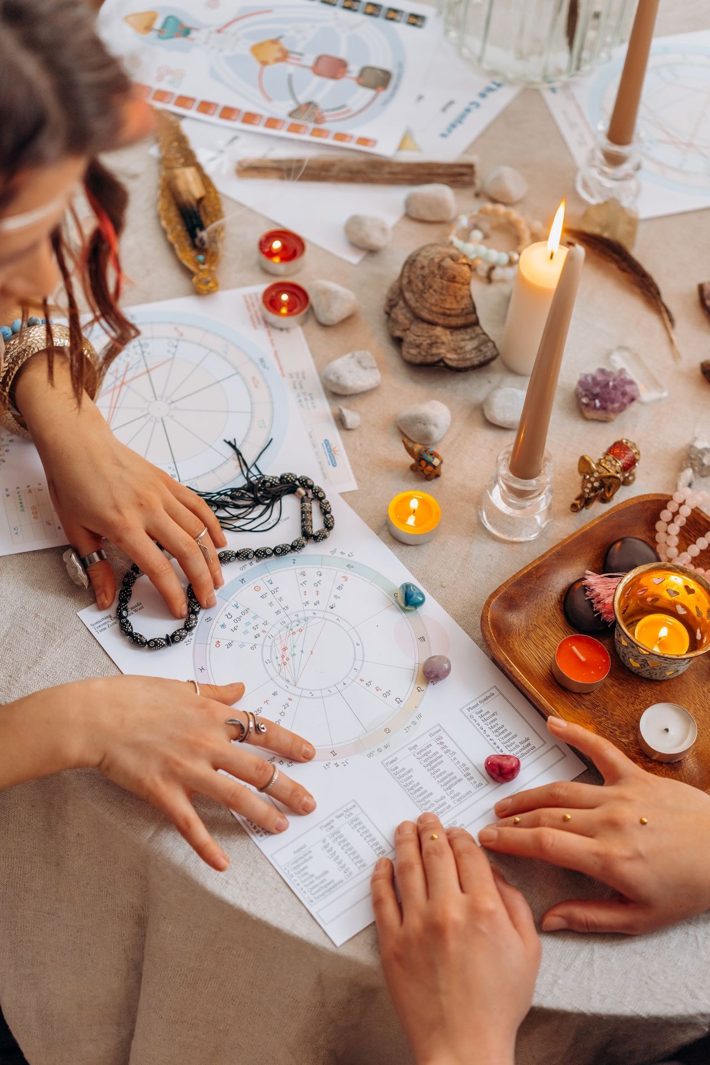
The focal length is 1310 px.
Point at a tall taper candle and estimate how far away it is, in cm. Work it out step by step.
Location: (545, 374)
Opposite edges: (522, 478), (577, 244)
Span in pixels = √((577 − 522)² + (478 − 244)²) = 240 px
Actual span ≈ 14.2 cm
Distance = focal length × actual span / span in pixels = 1310 × 14.2 / 240 = 77.5 cm
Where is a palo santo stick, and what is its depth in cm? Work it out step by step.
Location: (360, 171)
Opposite edges: (236, 166), (475, 175)
Span in pixels = √((475 − 236)² + (175 − 166)²) = 239 px
Actual span ≈ 18.7 cm
Distance = focal length × actual span / span in pixels = 1310 × 18.7 / 239 = 102.5 cm
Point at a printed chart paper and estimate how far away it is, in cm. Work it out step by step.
Location: (351, 702)
Opposite edges: (143, 578), (479, 825)
Span in pixels = √((479 − 143)² + (825 − 578)²) = 417 px
Actual span ≈ 25.5 cm
Distance = focal length × actual span / span in pixels = 1310 × 25.5 / 417 = 80.1 cm
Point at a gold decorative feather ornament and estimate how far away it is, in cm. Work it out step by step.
Location: (187, 204)
Opposite edges: (164, 111), (209, 292)
Span in pixels = √((209 − 164)² + (292 − 111)²) = 187 px
Actual span ≈ 14.0 cm
Distance = focal length × actual span / span in pixels = 1310 × 14.0 / 187 = 98.1 cm
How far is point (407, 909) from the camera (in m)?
0.724
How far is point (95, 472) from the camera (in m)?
0.836
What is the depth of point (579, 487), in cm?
89.2
